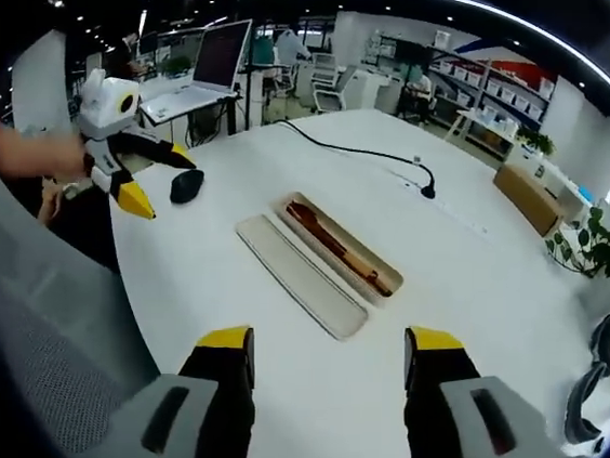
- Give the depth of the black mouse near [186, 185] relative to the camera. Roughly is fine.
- 16in from the camera.
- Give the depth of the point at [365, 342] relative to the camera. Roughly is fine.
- 10in from the camera.
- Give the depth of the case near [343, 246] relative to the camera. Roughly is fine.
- 13in from the camera.
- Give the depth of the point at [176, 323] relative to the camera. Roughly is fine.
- 9in from the camera.
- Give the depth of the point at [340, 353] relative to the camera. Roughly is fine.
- 9in from the camera.
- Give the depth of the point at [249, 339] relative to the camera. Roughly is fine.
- 4in from the camera.
